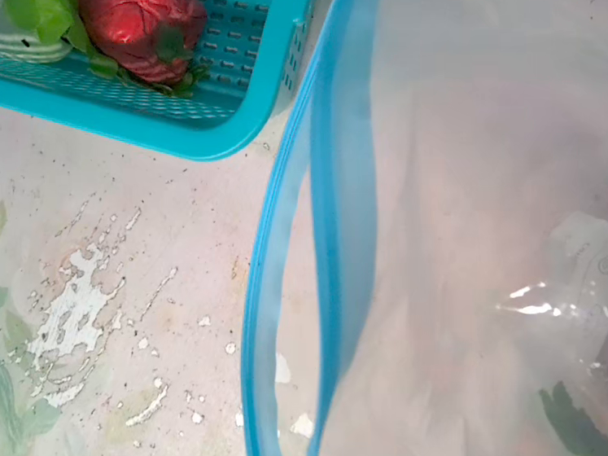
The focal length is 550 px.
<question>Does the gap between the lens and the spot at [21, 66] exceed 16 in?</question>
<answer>no</answer>
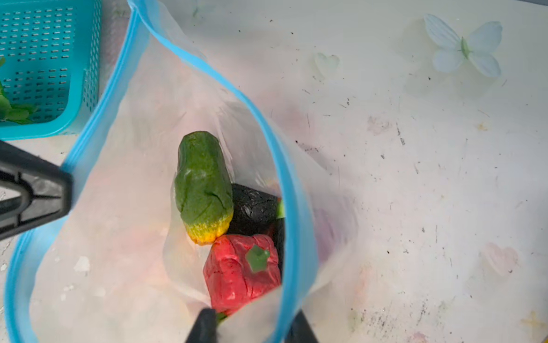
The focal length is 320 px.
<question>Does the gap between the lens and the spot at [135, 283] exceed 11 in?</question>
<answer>yes</answer>
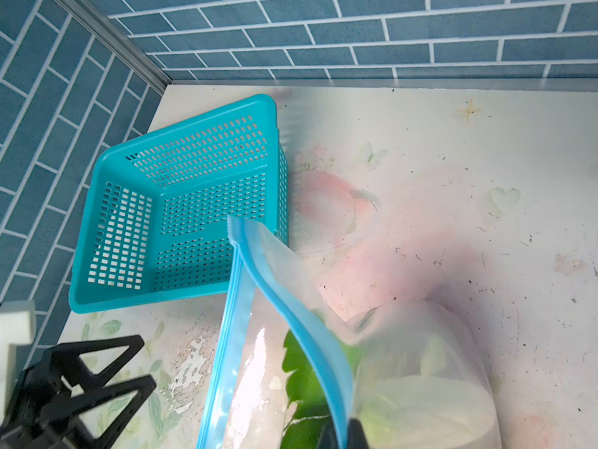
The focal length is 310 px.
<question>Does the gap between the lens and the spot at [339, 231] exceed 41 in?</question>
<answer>no</answer>
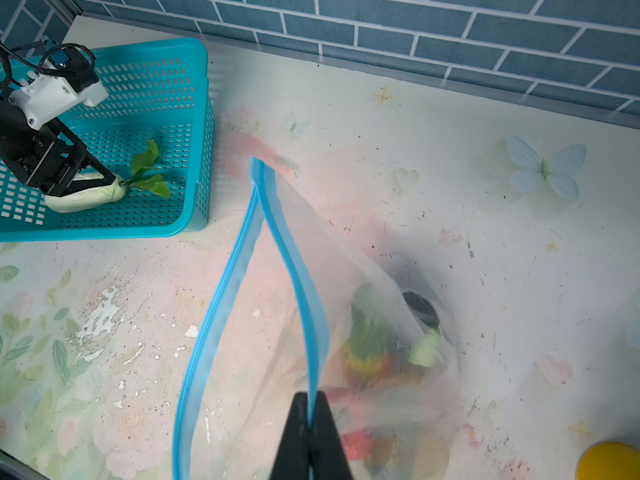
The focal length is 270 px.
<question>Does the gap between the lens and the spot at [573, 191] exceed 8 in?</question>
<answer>yes</answer>
